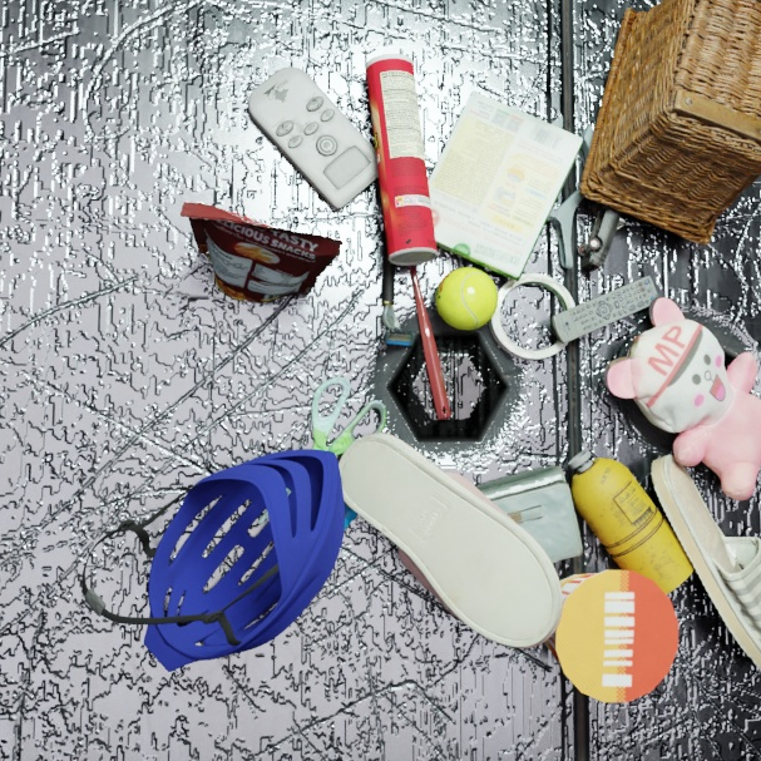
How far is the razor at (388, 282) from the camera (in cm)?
120.4
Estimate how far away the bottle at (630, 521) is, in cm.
121.0
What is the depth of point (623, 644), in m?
1.10
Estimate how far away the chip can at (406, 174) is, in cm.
118.9
